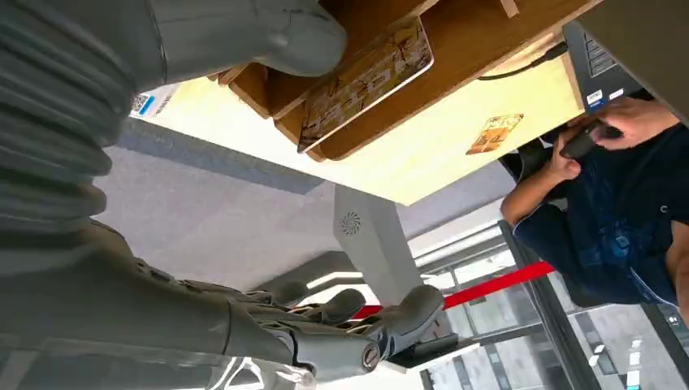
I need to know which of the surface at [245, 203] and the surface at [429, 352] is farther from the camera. the surface at [245, 203]
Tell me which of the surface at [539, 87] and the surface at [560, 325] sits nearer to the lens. the surface at [539, 87]
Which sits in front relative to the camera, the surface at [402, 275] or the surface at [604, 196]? the surface at [604, 196]
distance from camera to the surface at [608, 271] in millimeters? approximately 634 millimeters
